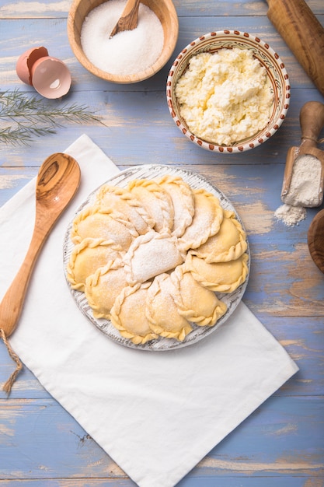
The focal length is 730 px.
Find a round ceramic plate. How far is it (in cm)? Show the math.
Position in the image: (224, 296)
Edge pixels: (154, 164), (157, 349)
Span in the image = √((157 - 154)² + (349 - 164)²) = 185 px
Actual span ≈ 23.7 cm
Distance from the camera = focal length · actual span / span in the image = 730 · 23.7 / 185 = 93.5 cm
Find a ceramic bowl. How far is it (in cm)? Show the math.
Position in the image: (263, 58)
Edge pixels: (179, 54), (284, 116)
Span in the image = √((284 - 179)² + (116 - 54)²) = 122 px
Actual span ≈ 15.8 cm
Distance from the camera = focal length · actual span / span in the image = 730 · 15.8 / 122 = 94.5 cm
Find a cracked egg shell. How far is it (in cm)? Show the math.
Position in the image: (50, 77)
Edge pixels: (39, 59), (62, 96)
Span in the image = √((62 - 39)² + (96 - 59)²) = 44 px
Actual span ≈ 5.8 cm
Distance from the camera = focal length · actual span / span in the image = 730 · 5.8 / 44 = 96.2 cm
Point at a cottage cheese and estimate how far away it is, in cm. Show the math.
Position in the image: (224, 96)
Edge pixels: (210, 53), (240, 140)
Span in the image = √((240 - 210)² + (140 - 53)²) = 92 px
Actual span ≈ 11.9 cm
Distance from the camera = focal length · actual span / span in the image = 730 · 11.9 / 92 = 94.4 cm
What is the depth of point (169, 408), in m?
0.961
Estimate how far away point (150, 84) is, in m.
1.000
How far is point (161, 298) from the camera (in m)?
0.887
